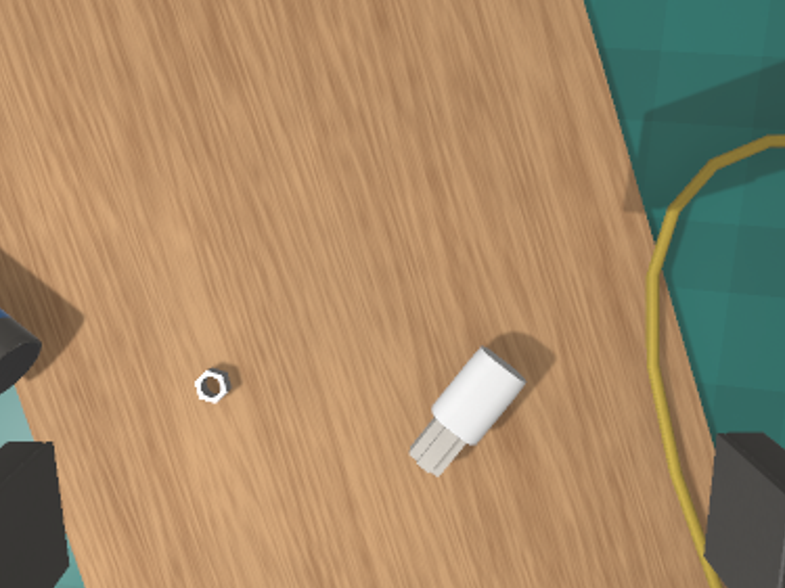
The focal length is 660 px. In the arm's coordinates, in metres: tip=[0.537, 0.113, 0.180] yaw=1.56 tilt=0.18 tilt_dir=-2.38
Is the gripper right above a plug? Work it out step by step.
Plug: pixel (465, 409)
Going straight down, the gripper lands at: (429, 352)
Offset right in the image ~ 0.012 m
Offset up in the image ~ -0.015 m
Image right, in the arm's axes = (cos(yaw), sin(yaw)) = (cos(1.56), sin(1.56)) = (0.011, 1.000)
Image up, in the arm's axes = (-sin(yaw), cos(yaw)) = (-1.000, 0.011)
Move = offset right * image right + offset up * image up = 0.012 * (0.011, 1.000) + (-0.015) * (-1.000, 0.011) = (0.015, 0.012) m
New position = tip + move = (0.537, 0.113) + (0.015, 0.012) = (0.552, 0.125) m
Distance to move = sqrt(0.015**2 + 0.012**2) = 0.019 m
Lined up (within 0.02 m)? 0.019 < 0.02, so yes
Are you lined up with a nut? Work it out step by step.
Nut: pixel (204, 386)
Going straight down, the gripper lands at: (429, 352)
Offset right in the image ~ -0.074 m
Offset up in the image ~ -0.012 m
Image right, in the arm's axes = (cos(yaw), sin(yaw)) = (cos(1.56), sin(1.56)) = (0.011, 1.000)
Image up, in the arm's axes = (-sin(yaw), cos(yaw)) = (-1.000, 0.011)
Move = offset right * image right + offset up * image up = -0.074 * (0.011, 1.000) + (-0.012) * (-1.000, 0.011) = (0.011, -0.074) m
New position = tip + move = (0.537, 0.113) + (0.011, -0.074) = (0.548, 0.039) m
Distance to move = sqrt(0.011**2 + (-0.074)**2) = 0.075 m
Lined up (within 0.02 m)? 0.075 >= 0.02, so no
